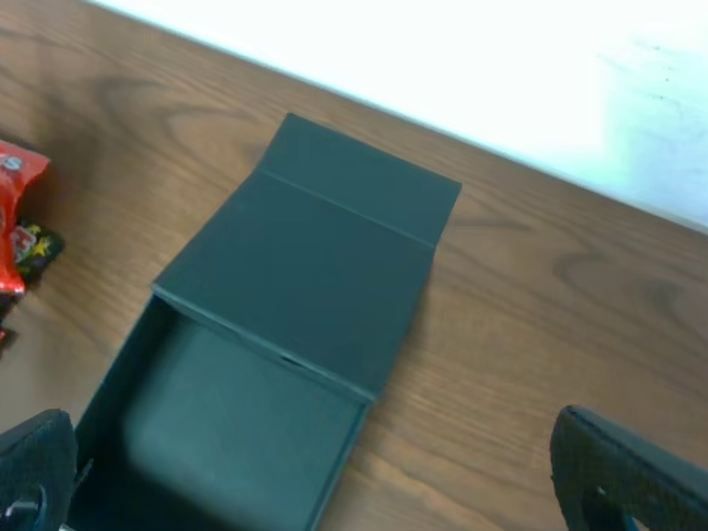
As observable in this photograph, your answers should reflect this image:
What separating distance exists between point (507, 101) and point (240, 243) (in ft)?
0.94

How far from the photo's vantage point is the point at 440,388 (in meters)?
0.46

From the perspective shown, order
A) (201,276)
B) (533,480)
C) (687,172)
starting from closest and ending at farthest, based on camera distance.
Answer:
1. (201,276)
2. (533,480)
3. (687,172)

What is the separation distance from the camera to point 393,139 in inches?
20.93

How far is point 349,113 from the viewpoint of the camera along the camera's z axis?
21.15 inches

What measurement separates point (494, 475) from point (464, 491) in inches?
1.18

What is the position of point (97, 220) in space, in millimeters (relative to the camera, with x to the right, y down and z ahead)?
(-264, -46, 481)

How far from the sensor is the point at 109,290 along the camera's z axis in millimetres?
461

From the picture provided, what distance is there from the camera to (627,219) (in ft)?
1.70

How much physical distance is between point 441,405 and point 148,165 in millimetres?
381

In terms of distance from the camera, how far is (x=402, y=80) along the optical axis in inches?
19.96

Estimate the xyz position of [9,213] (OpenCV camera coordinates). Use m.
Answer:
(-0.329, -0.050, 0.436)

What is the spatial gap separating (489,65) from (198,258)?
0.31 metres

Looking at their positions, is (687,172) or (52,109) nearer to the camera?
(687,172)

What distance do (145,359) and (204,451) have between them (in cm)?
9.8

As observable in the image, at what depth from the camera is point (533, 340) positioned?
1.564ft

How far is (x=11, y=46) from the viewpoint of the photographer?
538mm

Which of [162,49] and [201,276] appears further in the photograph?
[162,49]

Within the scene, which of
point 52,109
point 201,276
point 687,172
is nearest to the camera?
point 201,276

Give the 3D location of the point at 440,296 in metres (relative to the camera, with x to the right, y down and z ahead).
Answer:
(0.082, 0.030, 0.483)

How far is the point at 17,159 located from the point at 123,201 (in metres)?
0.11

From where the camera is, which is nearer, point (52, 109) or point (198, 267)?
point (198, 267)

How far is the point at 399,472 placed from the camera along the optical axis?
43.3 cm
